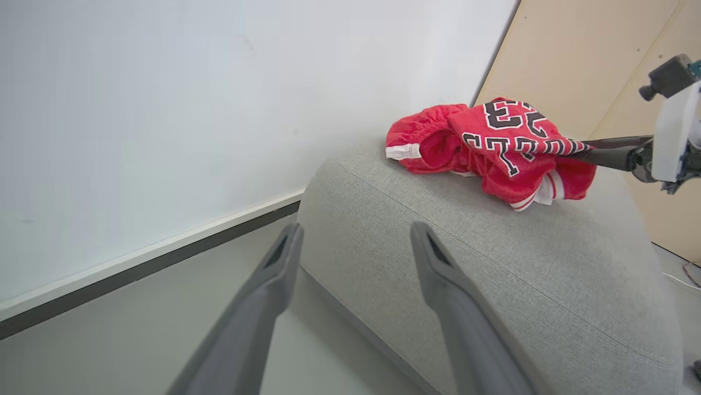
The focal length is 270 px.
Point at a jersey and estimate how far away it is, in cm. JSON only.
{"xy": [495, 141], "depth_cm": 32.1}
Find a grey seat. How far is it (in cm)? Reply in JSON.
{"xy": [558, 261], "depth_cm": 31.3}
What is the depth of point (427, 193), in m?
0.379
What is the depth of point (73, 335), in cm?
42.0
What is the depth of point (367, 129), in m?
0.889
